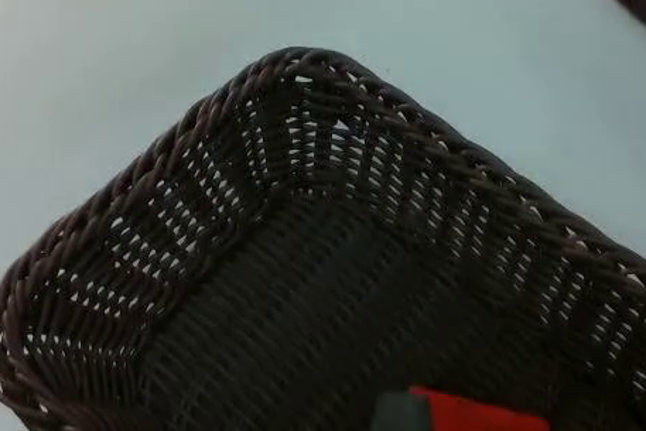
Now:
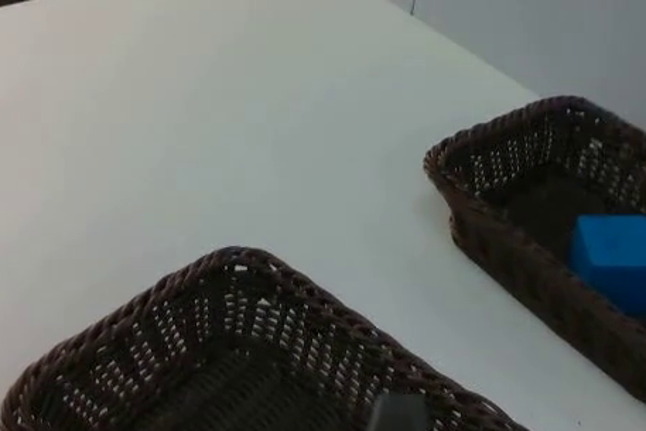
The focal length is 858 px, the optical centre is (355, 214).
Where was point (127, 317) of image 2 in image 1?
[148, 173]
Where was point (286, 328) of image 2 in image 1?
[375, 162]
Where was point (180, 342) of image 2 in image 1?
[229, 192]
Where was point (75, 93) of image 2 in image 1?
out of view
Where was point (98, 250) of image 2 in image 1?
[111, 45]
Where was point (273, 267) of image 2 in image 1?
[352, 78]
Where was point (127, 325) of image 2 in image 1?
[150, 185]
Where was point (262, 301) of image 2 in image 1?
[339, 125]
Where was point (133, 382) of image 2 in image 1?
[170, 256]
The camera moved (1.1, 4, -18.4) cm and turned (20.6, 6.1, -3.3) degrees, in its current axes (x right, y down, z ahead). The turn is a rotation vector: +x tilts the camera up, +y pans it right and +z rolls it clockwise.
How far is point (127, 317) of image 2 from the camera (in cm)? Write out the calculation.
Match in image 1: (148, 173)
Lens distortion: small
Without the rotation = (148, 173) rotated by (-20.6, -6.1, 3.3) degrees = (29, 479)
Disparity in y = 479 − 317 = 162 px
Pixels from centre = 479 − 214 = 265 px
Depth = (focal length × move down − pixels from centre × move ahead) / disparity = (858 × 4 − 265 × (-18.4)) / 162 = (3432 − (-4876)) / 162 = 8308 / 162 = 51.3 cm
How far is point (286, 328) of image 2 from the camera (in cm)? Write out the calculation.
Match in image 1: (375, 162)
Lens distortion: small
Without the rotation = (375, 162) rotated by (-20.6, -6.1, 3.3) degrees = (275, 478)
Disparity in y = 478 − 328 = 150 px
Pixels from centre = 478 − 214 = 264 px
Depth = (focal length × move down − pixels from centre × move ahead) / disparity = (858 × 4 − 264 × (-18.4)) / 150 = (3432 − (-4857.6)) / 150 = 8289.6 / 150 = 55.3 cm
